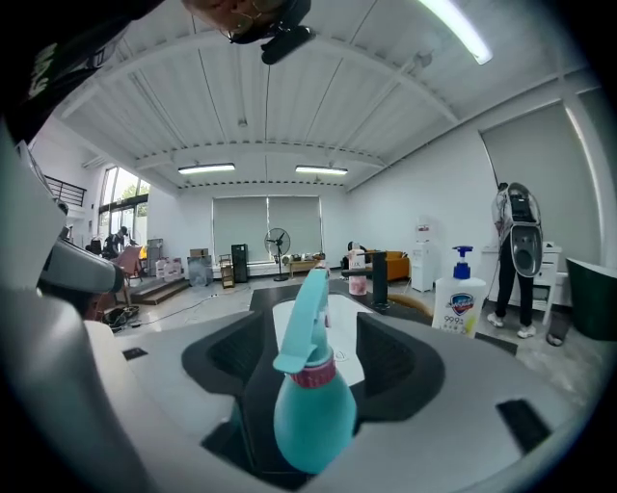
Question: What is the distance between the camera and point column 290, row 219? Roughly is fine.
Answer: 4.4 m

Question: Give me the depth of point column 284, row 124. Roughly is fine.
Answer: 1.9 m

Question: distance from camera to point column 292, row 274? Roughly is fine.
Answer: 3.9 m

Question: What depth would a depth sensor at the camera report for point column 358, row 149? Roughly is fine.
Answer: 2.7 m

Question: Judging from the image, how far is point column 290, row 219 from point column 284, row 124? Roughly is fine.
Answer: 2.8 m

Question: Which of the two, point column 337, row 191 or point column 179, row 312, is further from the camera?
Answer: Point column 337, row 191

